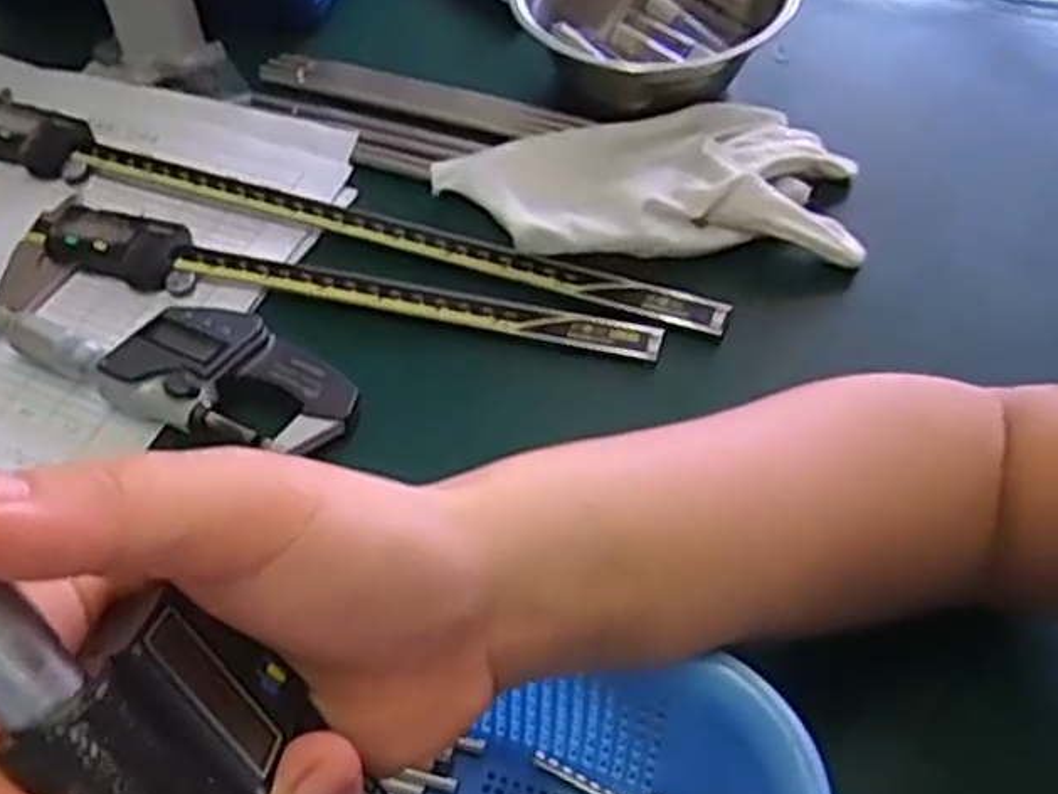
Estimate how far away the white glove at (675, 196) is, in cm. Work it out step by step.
Edges: (449, 160), (851, 181)
True size ≈ 17.7 cm
Apparent size = √((851 - 449)² + (181 - 160)²) = 403 px
Focal length ≈ 1070 px
Depth = focal length · true size / apparent size = 1070 · 17.7 / 403 = 47.0 cm
